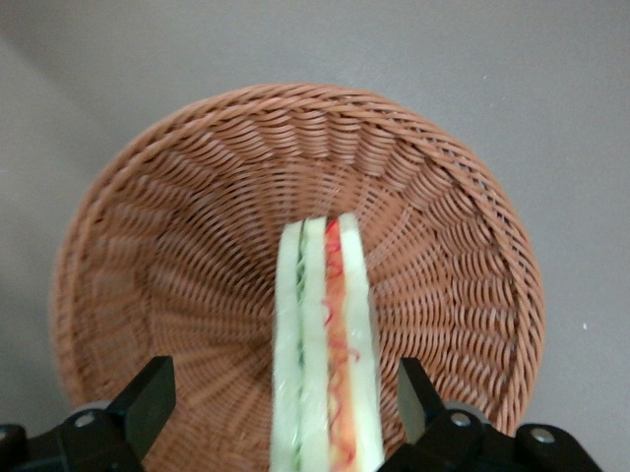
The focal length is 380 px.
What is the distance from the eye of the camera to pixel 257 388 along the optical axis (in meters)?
0.275

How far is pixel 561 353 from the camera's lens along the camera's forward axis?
0.285m

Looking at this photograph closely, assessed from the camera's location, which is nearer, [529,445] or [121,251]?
[529,445]

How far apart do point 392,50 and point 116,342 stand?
26.8 cm

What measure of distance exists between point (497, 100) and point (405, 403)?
0.707 feet

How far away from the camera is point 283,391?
185mm

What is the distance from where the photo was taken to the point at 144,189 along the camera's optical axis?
22.8 centimetres

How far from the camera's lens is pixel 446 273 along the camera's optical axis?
10.43 inches

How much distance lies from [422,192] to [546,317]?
0.142m

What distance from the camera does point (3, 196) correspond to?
10.60 inches

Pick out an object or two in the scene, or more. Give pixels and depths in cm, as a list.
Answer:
- basket (198, 197): 25.3 cm
- sandwich (325, 344): 19.0 cm

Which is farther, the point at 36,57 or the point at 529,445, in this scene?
the point at 36,57

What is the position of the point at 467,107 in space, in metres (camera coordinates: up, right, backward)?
(0.091, 0.101, -0.258)

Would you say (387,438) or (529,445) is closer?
(529,445)

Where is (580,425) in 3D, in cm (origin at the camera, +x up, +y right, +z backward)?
(-14.3, 20.3, -29.4)

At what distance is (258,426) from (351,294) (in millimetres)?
145

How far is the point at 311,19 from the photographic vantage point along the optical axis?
0.250 meters

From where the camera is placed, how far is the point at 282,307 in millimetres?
209
